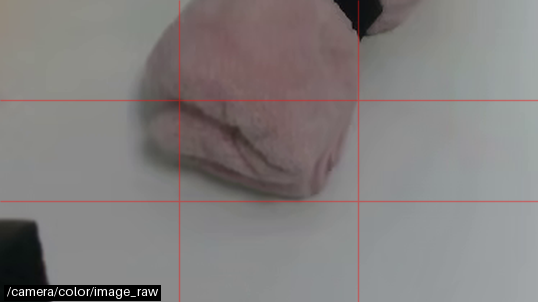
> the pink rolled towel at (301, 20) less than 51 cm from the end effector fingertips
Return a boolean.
True
